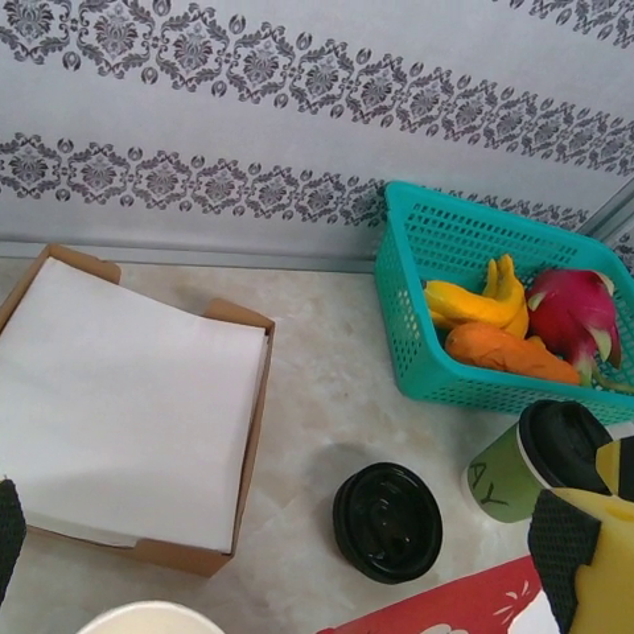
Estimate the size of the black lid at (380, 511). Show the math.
Real size ≈ 8.6 cm
Edge pixels: (361, 472), (413, 577)
Size in pixels = √((413 - 361)² + (577 - 472)²) = 117 px
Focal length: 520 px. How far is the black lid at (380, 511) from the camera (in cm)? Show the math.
Distance = focal length × real size / size in pixels = 520 × 8.6 / 117 = 38.2 cm
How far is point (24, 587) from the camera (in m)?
0.333
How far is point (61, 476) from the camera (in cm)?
34.0
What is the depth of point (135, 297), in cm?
45.4
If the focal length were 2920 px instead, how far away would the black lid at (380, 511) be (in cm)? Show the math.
Distance = focal length × real size / size in pixels = 2920 × 8.6 / 117 = 214.6 cm
